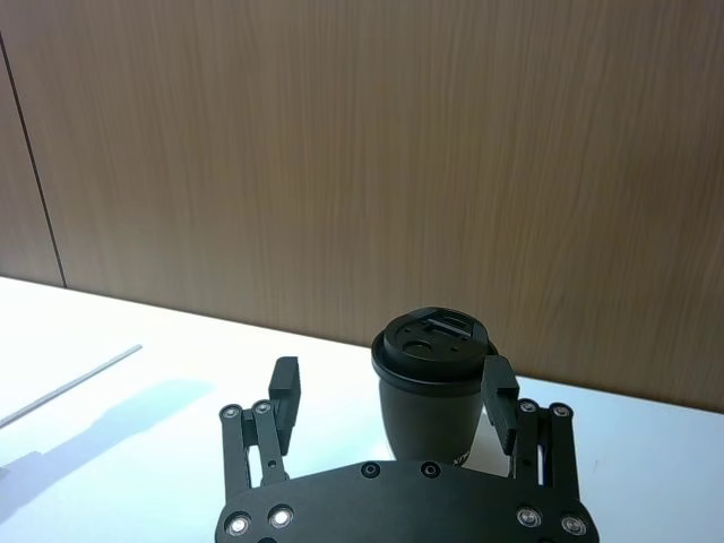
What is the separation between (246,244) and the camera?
500 millimetres

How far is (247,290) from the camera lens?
522 mm

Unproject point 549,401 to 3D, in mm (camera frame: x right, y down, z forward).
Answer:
(171, 119, 407)

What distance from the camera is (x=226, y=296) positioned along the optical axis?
1.761ft

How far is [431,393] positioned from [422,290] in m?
0.18

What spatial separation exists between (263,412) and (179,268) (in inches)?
17.52

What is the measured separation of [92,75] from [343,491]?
0.55 meters

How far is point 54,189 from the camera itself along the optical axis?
1.857 feet

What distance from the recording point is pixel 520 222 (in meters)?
0.39

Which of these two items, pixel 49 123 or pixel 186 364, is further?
pixel 49 123

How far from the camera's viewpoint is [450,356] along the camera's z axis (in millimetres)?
284

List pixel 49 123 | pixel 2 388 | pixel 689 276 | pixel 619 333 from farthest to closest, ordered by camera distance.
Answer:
1. pixel 49 123
2. pixel 2 388
3. pixel 619 333
4. pixel 689 276

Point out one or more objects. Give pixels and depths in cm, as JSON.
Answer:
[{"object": "cup", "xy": [433, 390], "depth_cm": 27.3}]

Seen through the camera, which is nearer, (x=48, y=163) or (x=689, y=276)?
(x=689, y=276)

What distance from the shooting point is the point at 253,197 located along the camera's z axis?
0.47 meters

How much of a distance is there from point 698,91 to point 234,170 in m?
0.41

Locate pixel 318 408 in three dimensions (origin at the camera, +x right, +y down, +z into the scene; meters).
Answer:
(-0.041, 0.124, 0.400)

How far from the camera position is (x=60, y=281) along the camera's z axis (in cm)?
62.6
